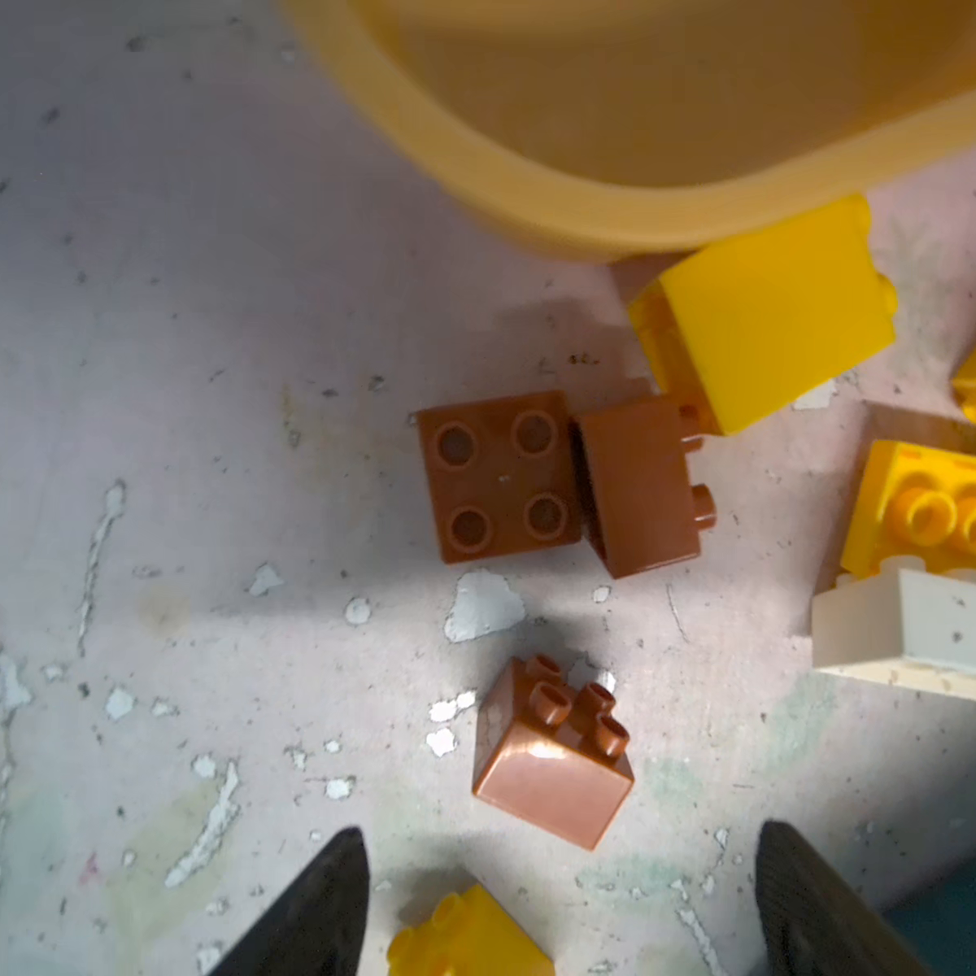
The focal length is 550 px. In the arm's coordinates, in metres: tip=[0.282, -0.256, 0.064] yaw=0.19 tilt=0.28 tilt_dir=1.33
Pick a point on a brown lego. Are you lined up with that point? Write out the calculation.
Brown lego: pixel (551, 764)
Spot straight below the gripper: (543, 756)
Gap right in the image: about 0.002 m
Gap up in the image: about -0.001 m
Image right, in the arm's axes = (cos(yaw), sin(yaw)) = (cos(0.19), sin(0.19)) = (0.982, 0.189)
Image up, in the arm's axes = (-sin(yaw), cos(yaw)) = (-0.189, 0.982)
Move = gap right * image right + gap up * image up = 0.002 * (0.982, 0.189) + (-0.001) * (-0.189, 0.982) = (0.002, -0.001) m
Goal = tip + move = (0.282, -0.256) + (0.002, -0.001) = (0.284, -0.257) m
Distance to move = sqrt(0.002^2 + (-0.001)^2) = 0.002 m
Lined up (within 0.02 m)? 0.002 < 0.02, so yes
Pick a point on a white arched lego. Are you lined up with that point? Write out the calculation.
White arched lego: pixel (947, 635)
Spot straight below the gripper: (543, 756)
Gap right in the image: about 0.090 m
Gap up in the image: about 0.022 m
Image right, in the arm's axes = (cos(yaw), sin(yaw)) = (cos(0.19), sin(0.19)) = (0.982, 0.189)
Image up, in the arm's axes = (-sin(yaw), cos(yaw)) = (-0.189, 0.982)
Move = gap right * image right + gap up * image up = 0.090 * (0.982, 0.189) + 0.022 * (-0.189, 0.982) = (0.084, 0.039) m
Goal = tip + move = (0.282, -0.256) + (0.084, 0.039) = (0.366, -0.217) m
Distance to move = sqrt(0.084^2 + 0.039^2) = 0.093 m
Lined up (within 0.02 m)? 0.093 >= 0.02, so no
